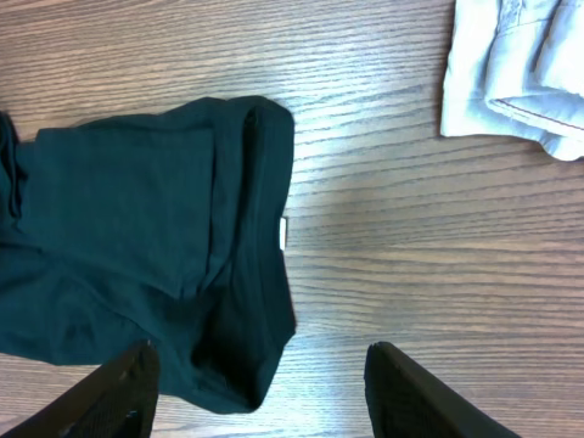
[request] Range to the spot at (427, 302) (centimeters)?
[reply] 31.9 cm
[request] distance from the spot at (534, 95) to the spot at (427, 302) (centimeters)?
[reply] 16.5 cm
[request] Which one is farther, camera-wise: the spot at (534, 95) or the spot at (318, 232)?
[reply] the spot at (318, 232)
[request] From the spot at (57, 245), how far is the spot at (318, 232) (centimeters)?
[reply] 21.2 cm
[request] Quick one: depth of the spot at (212, 183) (centimeters)?
[reply] 27.9 cm
[request] For this image, determine the depth of the spot at (57, 245). (in centimeters)
[reply] 30.8 cm
[request] Is the spot at (579, 325) out past 57 cm from the camera? Yes or no?
[reply] no
[request] does the spot at (506, 167) exceed 60 cm in distance from the camera
Yes or no?
[reply] no
